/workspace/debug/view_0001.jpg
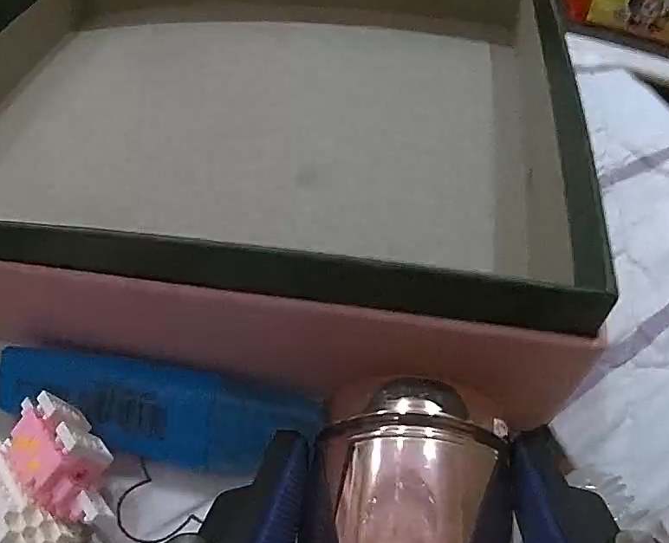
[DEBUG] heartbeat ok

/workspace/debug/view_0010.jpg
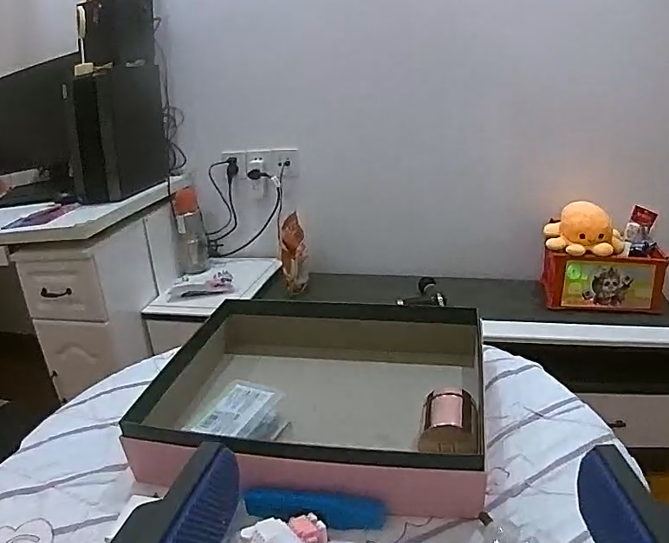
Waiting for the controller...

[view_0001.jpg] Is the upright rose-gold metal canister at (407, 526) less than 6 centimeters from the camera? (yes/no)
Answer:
no
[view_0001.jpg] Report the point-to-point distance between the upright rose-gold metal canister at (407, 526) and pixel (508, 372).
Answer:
4.1 centimeters
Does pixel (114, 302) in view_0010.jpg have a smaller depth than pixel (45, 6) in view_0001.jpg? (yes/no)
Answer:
no
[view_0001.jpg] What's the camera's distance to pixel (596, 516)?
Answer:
7.7 centimeters
